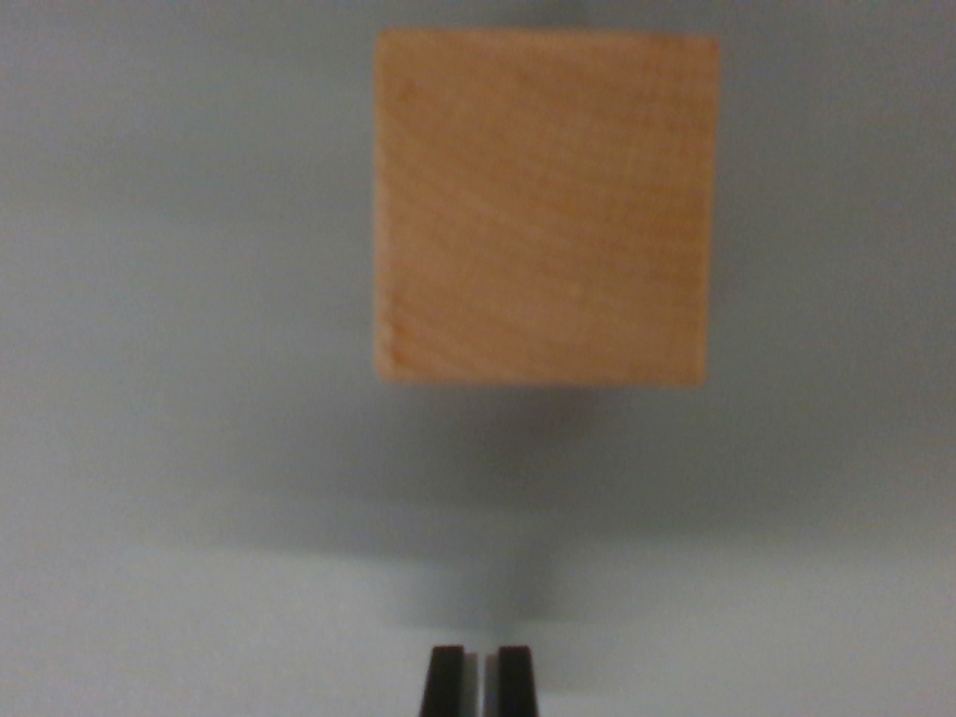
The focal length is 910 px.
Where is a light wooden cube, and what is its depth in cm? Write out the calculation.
Pixel: (545, 157)
Endpoints: (542, 382), (547, 31)
Size in the image = sqrt((547 - 542)**2 + (382 - 31)**2) = 351 px
Physical size ~ 4.4 cm
Depth = focal length * physical size / size in the image = 910 * 4.4 / 351 = 11.4 cm
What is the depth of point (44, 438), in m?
0.16
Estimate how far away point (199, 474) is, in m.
0.16
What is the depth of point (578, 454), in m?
0.16
